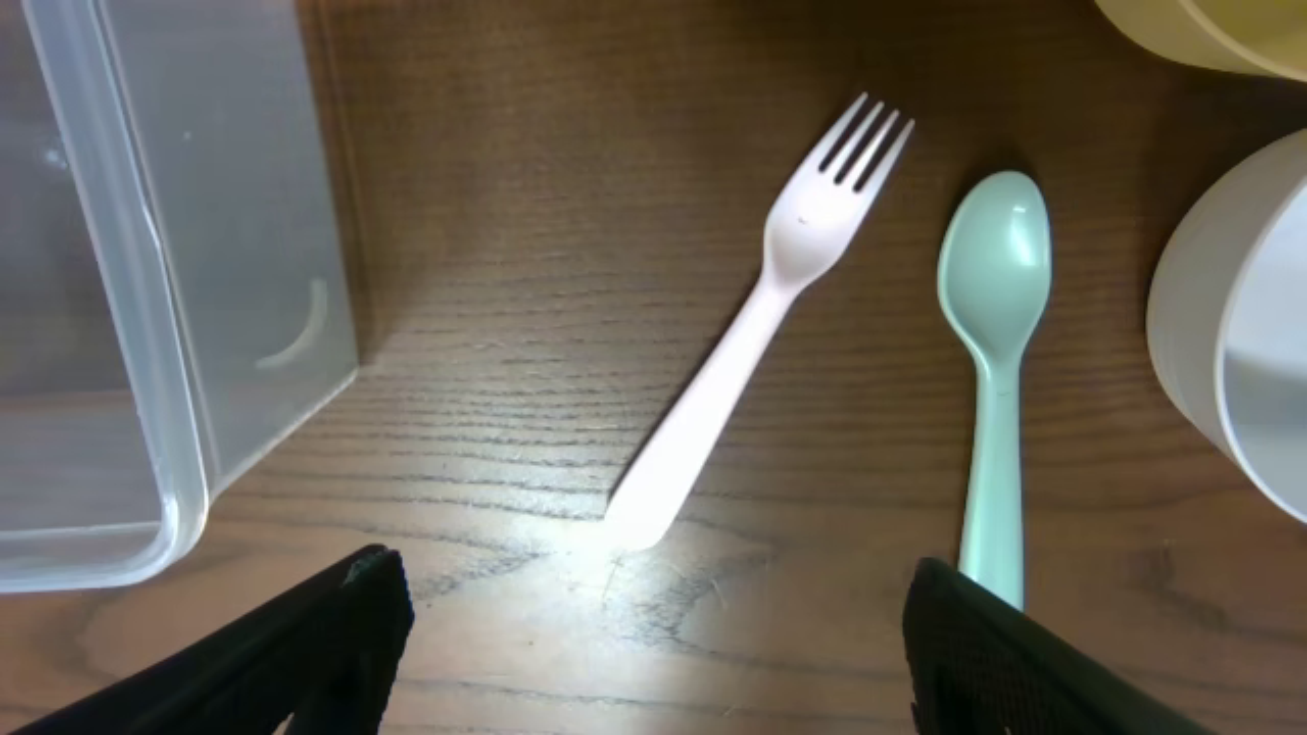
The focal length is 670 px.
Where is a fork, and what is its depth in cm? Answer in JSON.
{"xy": [828, 194], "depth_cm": 19.7}
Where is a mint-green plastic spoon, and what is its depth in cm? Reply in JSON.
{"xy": [995, 256], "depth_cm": 19.4}
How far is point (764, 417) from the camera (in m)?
0.221
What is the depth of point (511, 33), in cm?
19.2
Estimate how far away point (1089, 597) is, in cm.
23.3
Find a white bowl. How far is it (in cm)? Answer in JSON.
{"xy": [1228, 299], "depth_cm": 16.1}
